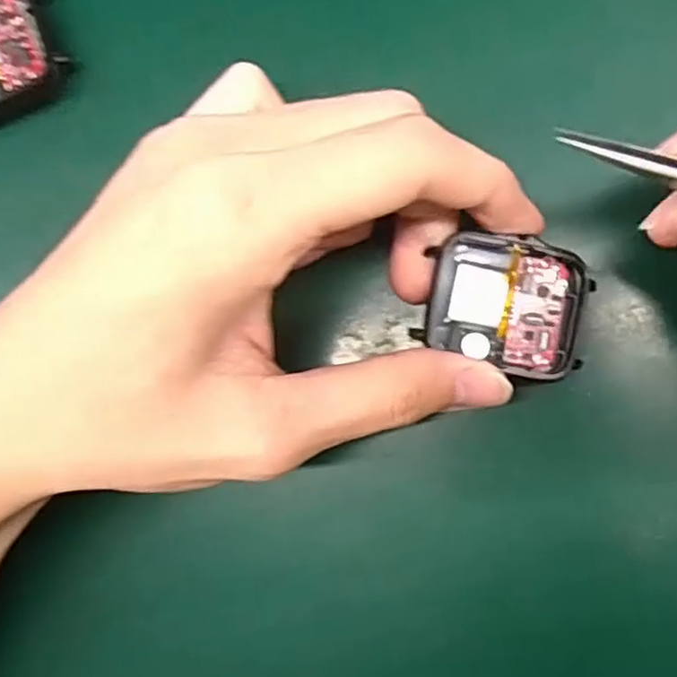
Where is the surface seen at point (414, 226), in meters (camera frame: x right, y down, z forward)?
(0.021, -0.031, 0.190)

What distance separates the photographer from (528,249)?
0.188 m

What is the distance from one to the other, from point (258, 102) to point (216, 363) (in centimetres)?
7.8

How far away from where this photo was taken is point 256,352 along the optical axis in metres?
0.168

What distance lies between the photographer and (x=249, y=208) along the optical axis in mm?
143

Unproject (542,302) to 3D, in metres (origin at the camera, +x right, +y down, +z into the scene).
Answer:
(0.058, -0.010, 0.189)

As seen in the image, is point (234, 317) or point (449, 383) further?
point (449, 383)

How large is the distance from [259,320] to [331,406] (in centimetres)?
2.7

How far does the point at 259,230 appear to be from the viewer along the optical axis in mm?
144

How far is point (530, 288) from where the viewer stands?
19.0cm

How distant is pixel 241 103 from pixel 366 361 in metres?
0.079

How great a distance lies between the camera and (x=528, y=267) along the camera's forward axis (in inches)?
7.46

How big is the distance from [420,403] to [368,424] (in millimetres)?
15

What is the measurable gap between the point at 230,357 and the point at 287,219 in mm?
37

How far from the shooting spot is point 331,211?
151 millimetres

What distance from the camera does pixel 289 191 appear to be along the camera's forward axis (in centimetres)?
14.7

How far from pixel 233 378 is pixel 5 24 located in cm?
14.4

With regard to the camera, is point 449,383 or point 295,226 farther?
point 449,383

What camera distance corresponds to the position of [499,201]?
17.4cm

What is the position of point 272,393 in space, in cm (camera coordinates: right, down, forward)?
(-1.6, 1.3, 16.5)
